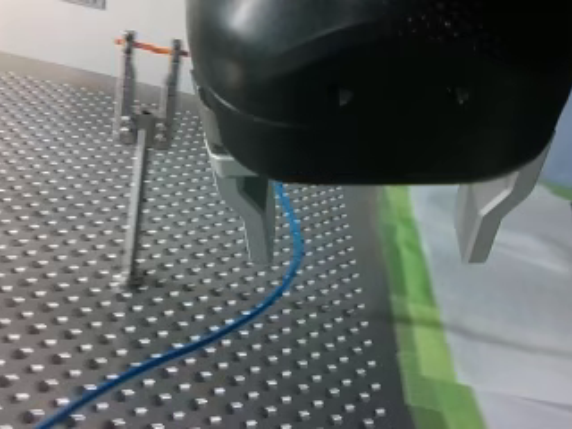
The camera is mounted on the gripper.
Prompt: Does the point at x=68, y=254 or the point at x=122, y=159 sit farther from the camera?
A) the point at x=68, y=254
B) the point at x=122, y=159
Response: B

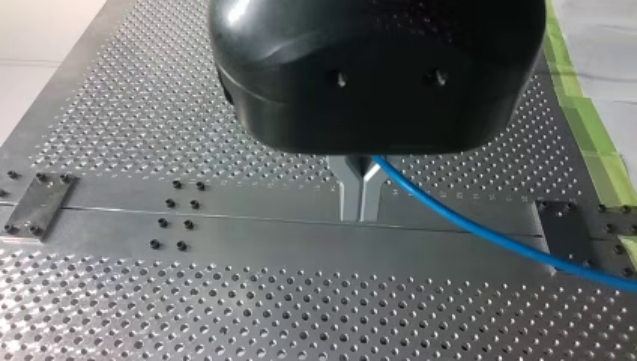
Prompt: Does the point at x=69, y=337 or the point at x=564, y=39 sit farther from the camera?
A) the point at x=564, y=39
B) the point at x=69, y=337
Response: A

